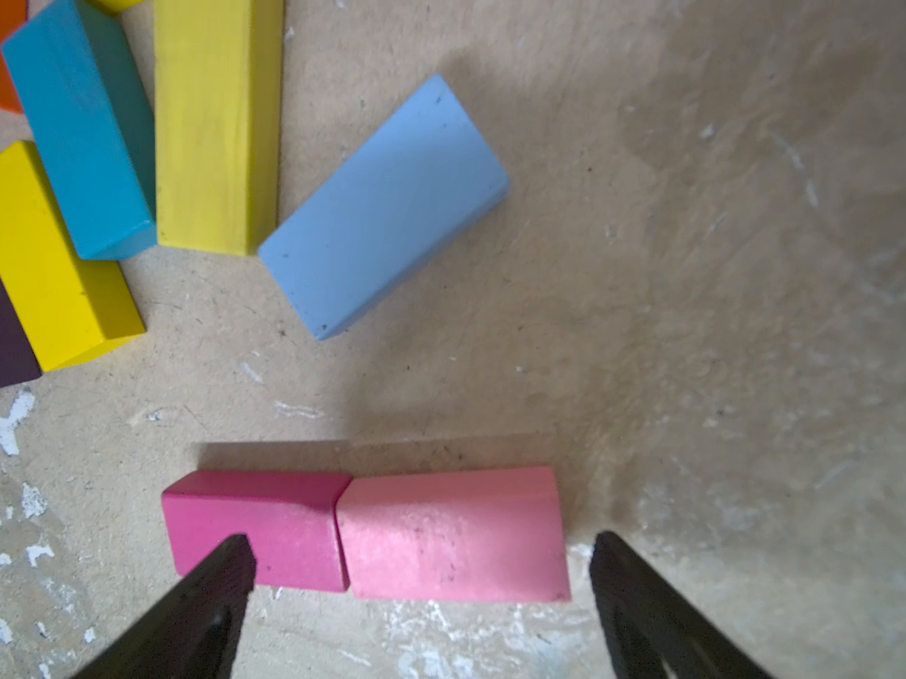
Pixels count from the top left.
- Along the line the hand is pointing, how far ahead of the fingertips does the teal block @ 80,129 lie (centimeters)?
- 5.6 cm
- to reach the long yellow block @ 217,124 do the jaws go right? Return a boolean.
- False
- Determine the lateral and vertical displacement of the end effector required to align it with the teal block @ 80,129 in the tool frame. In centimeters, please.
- Left: 9.5 cm; up: 8.9 cm
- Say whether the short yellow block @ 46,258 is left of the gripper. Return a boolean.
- True
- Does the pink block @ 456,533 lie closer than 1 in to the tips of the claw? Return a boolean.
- True
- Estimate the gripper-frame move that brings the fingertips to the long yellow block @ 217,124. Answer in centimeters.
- Left: 5.3 cm; up: 9.0 cm; forward: 4.9 cm
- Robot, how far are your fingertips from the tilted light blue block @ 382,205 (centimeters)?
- 8.1 cm
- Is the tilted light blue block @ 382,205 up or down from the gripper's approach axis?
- Up
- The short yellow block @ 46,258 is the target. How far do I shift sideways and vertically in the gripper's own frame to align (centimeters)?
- Left: 11.4 cm; up: 5.6 cm
